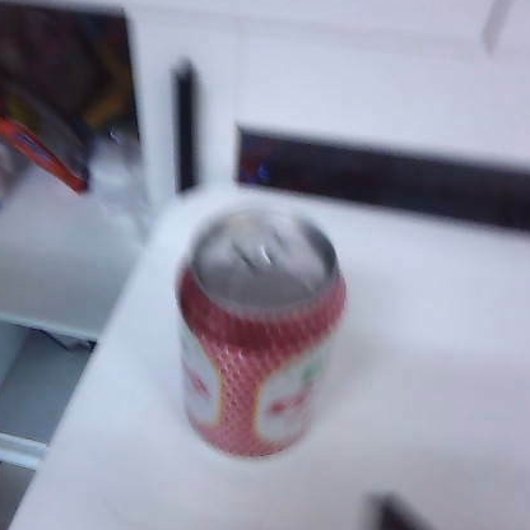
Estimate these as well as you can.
Checking the can at 260,335 against the table at 469,405, the one with less depth is the can.
The width of the can at 260,335 is 0.057 metres.
Measured in 3D, the distance from the table at 469,405 to the can at 260,335 is 0.158 metres.
